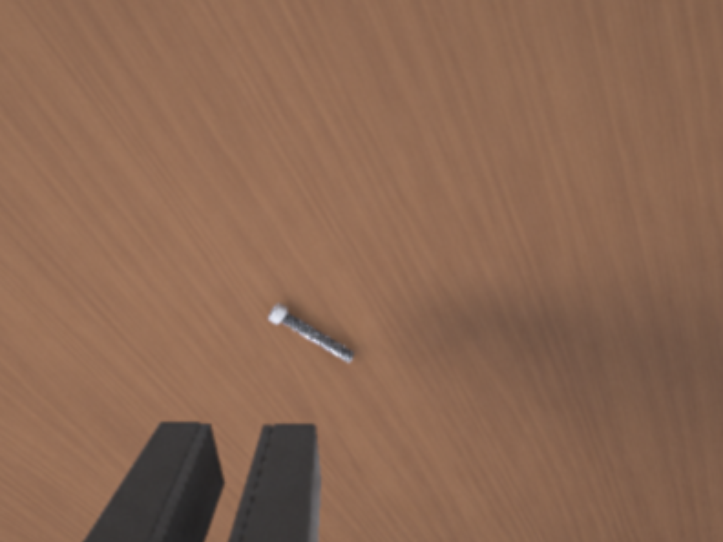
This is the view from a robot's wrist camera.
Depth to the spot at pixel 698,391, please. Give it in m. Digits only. 0.169
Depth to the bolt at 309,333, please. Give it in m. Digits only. 0.157
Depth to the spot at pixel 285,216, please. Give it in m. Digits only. 0.143
